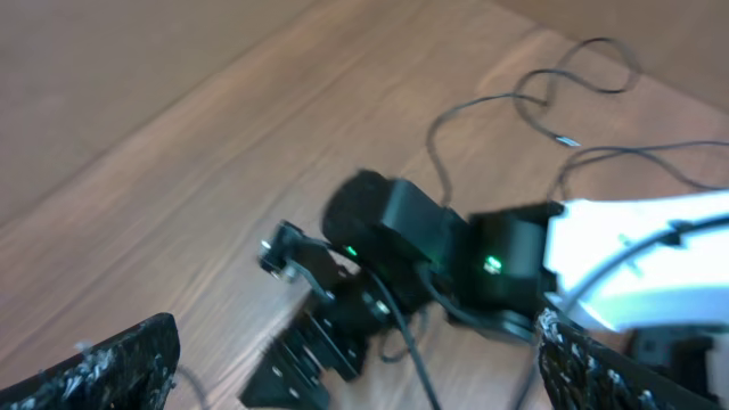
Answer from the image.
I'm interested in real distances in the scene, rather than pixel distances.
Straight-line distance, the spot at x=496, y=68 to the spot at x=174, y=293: 64.7 centimeters.
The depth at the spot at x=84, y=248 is 49.6 centimeters.
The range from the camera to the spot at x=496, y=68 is 68.7 centimeters.
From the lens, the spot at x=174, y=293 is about 47.4 centimeters away.
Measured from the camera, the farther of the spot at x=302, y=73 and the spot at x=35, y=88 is the spot at x=302, y=73.
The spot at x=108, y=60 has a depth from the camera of 50.0 centimeters.
